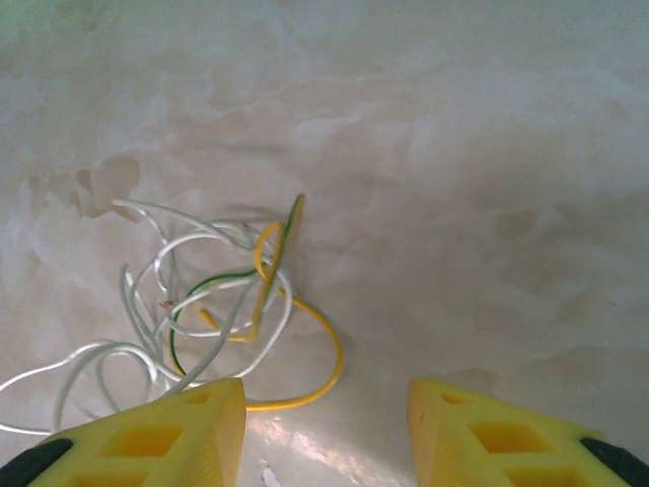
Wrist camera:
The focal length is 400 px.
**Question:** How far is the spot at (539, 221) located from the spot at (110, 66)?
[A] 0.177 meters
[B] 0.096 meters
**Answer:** [A] 0.177 meters

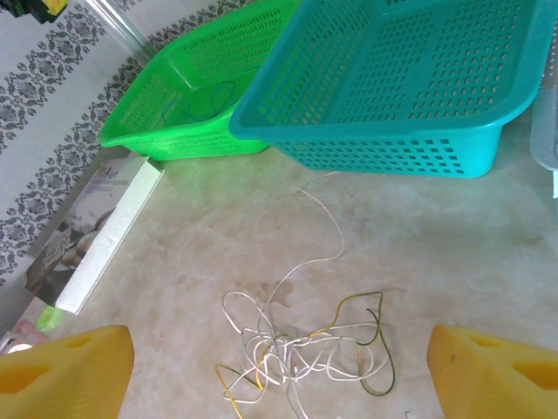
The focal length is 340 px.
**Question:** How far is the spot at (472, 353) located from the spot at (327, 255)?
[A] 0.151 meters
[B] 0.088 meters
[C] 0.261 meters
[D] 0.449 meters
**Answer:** [C] 0.261 meters

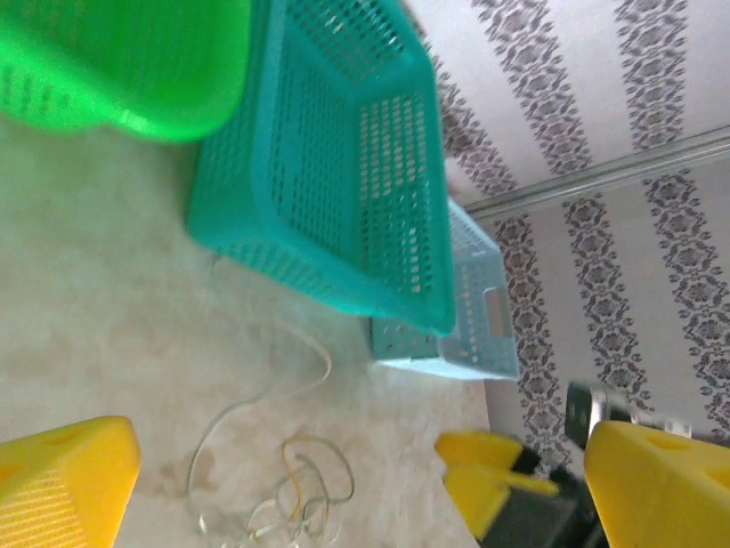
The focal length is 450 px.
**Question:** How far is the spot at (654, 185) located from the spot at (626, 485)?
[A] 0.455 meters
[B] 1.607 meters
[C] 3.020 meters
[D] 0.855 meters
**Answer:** [D] 0.855 meters

